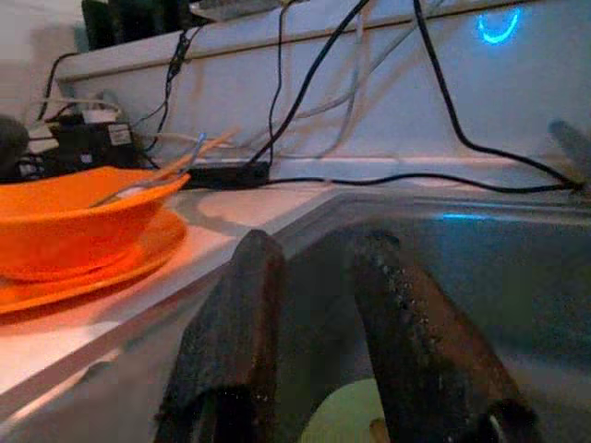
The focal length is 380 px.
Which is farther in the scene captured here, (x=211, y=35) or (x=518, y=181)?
(x=211, y=35)

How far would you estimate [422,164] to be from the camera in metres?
0.466

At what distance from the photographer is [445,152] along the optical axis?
455 mm

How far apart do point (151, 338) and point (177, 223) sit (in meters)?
0.162

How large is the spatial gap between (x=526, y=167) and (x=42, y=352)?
45.9 cm

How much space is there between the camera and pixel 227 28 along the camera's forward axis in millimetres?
521

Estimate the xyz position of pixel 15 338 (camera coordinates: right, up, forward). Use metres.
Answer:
(-0.157, -0.068, 0.208)

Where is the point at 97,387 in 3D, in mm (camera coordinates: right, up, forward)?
(-89, -76, 166)

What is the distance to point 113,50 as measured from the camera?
647mm

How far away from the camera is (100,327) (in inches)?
8.42

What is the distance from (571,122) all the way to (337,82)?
0.259 meters

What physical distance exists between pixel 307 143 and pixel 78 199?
11.95 inches

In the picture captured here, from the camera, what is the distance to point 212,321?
2.56 inches

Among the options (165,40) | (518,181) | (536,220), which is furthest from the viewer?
(165,40)

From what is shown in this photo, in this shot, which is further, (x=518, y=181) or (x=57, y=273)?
(x=518, y=181)

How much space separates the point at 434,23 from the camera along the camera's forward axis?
0.402 meters

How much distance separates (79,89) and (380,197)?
0.665m

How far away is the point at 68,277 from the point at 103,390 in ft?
0.435

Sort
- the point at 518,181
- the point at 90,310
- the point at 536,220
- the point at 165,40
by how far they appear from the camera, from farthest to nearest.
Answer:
1. the point at 165,40
2. the point at 518,181
3. the point at 536,220
4. the point at 90,310

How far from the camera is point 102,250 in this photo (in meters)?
0.263

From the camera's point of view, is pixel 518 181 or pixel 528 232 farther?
pixel 518 181

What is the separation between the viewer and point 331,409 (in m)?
0.349

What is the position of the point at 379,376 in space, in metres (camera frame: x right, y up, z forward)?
(0.017, -0.033, 0.077)
